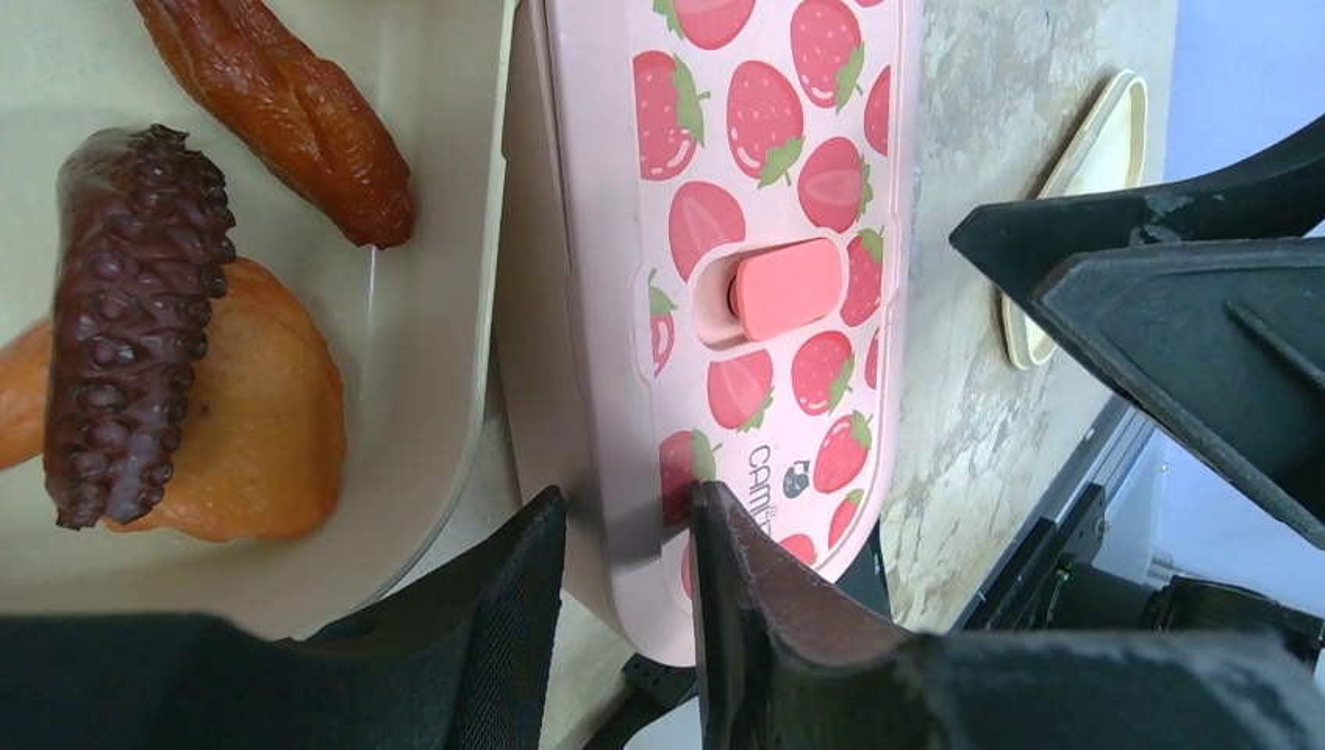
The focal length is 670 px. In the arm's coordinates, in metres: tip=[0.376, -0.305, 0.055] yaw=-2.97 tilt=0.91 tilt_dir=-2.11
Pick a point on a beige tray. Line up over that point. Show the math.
Beige tray: pixel (397, 303)
Going straight down, the gripper lands at: (637, 490)
Offset right in the picture: about -0.039 m
Offset up in the picture: about 0.040 m
Picture right, in the arm's axes = (cos(yaw), sin(yaw)) = (cos(-2.97), sin(-2.97)) = (-0.985, -0.171)
Picture up, in the arm's axes = (-sin(yaw), cos(yaw)) = (0.171, -0.985)
Move = offset right * picture right + offset up * picture up = -0.039 * (-0.985, -0.171) + 0.040 * (0.171, -0.985) = (0.045, -0.033) m
Goal = tip + move = (0.376, -0.305) + (0.045, -0.033) = (0.421, -0.338) m
Length of the move = sqrt(0.045^2 + (-0.033)^2) = 0.056 m
Already lined up (within 0.02 m)? 0.056 >= 0.02, so no
